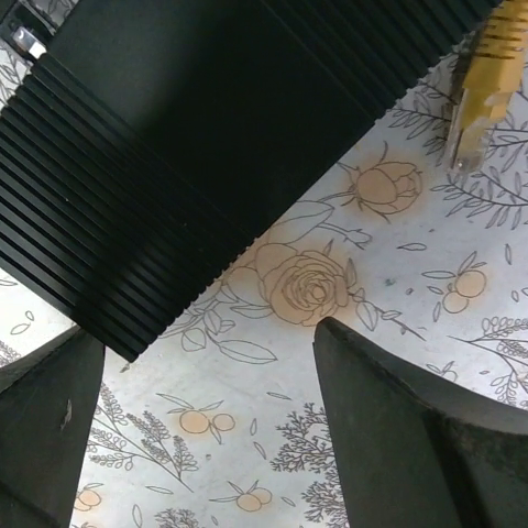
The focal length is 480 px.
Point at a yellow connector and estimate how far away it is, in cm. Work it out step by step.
Location: (496, 63)
Opposite edges: (465, 74), (515, 91)
Size in pixels = sqrt((515 - 465)^2 + (91 - 74)^2) = 53 px
Physical size ≈ 1.3 cm
Depth = focal length * physical size / size in pixels = 480 * 1.3 / 53 = 11.8 cm
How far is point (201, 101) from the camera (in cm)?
10.6
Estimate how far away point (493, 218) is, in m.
0.14
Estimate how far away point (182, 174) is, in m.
0.11
